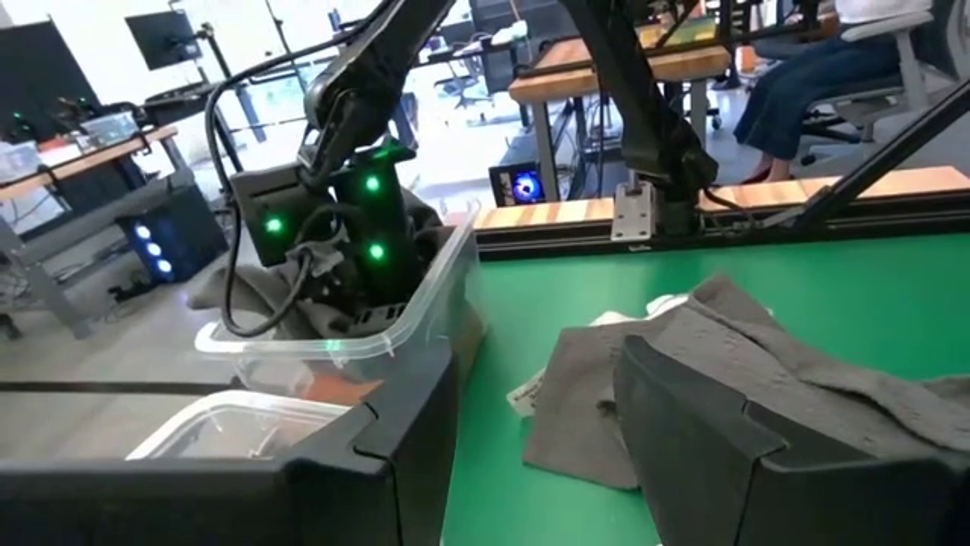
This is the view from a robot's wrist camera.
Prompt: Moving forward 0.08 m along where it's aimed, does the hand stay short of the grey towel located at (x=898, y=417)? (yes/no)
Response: yes

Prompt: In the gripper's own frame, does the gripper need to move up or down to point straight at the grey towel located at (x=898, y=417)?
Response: down

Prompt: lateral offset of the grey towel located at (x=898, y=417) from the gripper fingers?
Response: right by 0.232 m

